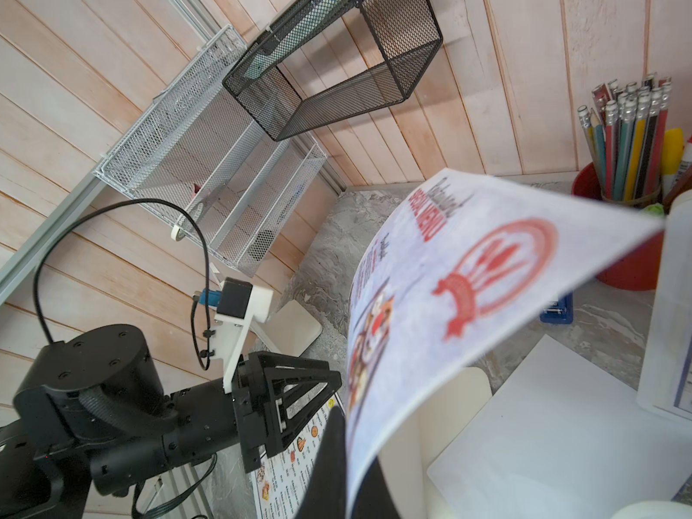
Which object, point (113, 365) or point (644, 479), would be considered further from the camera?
point (644, 479)

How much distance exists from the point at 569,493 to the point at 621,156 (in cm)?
30.3

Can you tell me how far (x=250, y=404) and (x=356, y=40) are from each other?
53.2 centimetres

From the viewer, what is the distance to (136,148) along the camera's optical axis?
0.493 metres

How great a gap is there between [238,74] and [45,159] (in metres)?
0.359

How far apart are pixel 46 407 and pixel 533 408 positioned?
0.431m

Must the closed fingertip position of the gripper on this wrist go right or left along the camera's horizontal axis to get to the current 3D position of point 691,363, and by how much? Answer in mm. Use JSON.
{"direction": "right", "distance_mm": 265}

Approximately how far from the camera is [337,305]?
611 millimetres

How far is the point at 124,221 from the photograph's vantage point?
0.566 metres

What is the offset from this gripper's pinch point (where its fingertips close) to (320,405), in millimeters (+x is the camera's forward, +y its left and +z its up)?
(182, 26, -80)

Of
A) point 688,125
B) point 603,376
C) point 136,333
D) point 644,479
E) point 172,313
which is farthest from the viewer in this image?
point 172,313

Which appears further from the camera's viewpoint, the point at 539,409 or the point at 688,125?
the point at 688,125

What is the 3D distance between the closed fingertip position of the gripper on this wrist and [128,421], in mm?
183

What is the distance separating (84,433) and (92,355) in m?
0.048

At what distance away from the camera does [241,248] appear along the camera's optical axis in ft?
2.060

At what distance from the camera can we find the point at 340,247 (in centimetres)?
71.5

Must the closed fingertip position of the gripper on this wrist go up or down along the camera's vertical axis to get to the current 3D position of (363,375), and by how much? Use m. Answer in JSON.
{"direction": "up", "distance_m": 0.018}

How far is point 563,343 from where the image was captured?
1.122ft

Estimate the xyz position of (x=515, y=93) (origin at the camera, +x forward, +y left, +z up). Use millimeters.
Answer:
(426, -252, 230)

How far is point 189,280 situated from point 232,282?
0.457 metres

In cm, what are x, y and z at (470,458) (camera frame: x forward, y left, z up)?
(34.1, -14.5, -21.7)

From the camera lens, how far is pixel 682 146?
0.860 feet

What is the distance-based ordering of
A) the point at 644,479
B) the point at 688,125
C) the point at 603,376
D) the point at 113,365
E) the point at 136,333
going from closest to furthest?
the point at 113,365 < the point at 136,333 < the point at 644,479 < the point at 603,376 < the point at 688,125

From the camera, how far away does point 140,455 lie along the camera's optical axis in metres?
0.222

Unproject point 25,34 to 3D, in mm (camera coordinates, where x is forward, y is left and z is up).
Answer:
(461, 512, 336)

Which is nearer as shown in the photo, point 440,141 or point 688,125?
point 688,125

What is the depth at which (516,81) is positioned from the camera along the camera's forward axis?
1.355 ft
